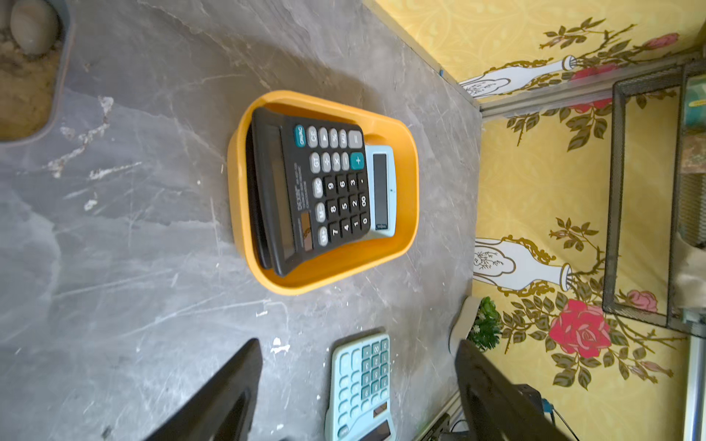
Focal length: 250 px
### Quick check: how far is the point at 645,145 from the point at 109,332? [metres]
~0.913 m

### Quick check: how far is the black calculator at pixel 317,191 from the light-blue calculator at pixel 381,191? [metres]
~0.129 m

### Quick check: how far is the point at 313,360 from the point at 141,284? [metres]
~0.208 m

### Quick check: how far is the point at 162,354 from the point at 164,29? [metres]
~0.247 m

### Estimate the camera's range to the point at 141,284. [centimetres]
That's 19.3 cm.

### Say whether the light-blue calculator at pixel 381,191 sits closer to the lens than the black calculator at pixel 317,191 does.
no

